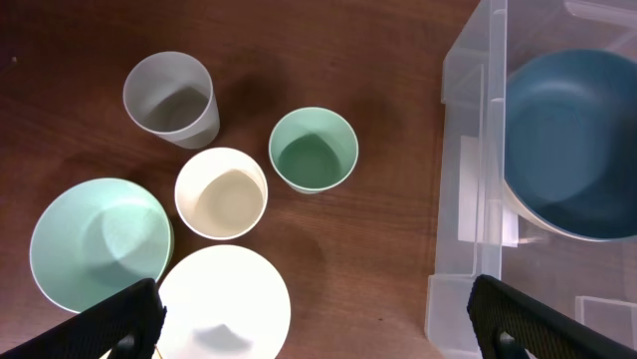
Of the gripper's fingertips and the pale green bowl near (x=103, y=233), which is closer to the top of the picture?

the pale green bowl near (x=103, y=233)

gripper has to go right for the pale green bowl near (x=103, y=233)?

no

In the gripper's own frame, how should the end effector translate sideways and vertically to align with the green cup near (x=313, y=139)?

left 0.007 m, down 0.043 m

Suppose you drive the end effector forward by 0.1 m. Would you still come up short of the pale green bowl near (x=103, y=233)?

yes

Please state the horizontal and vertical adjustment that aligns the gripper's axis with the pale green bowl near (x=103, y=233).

left 0.223 m, down 0.122 m

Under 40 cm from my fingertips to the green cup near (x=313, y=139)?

yes

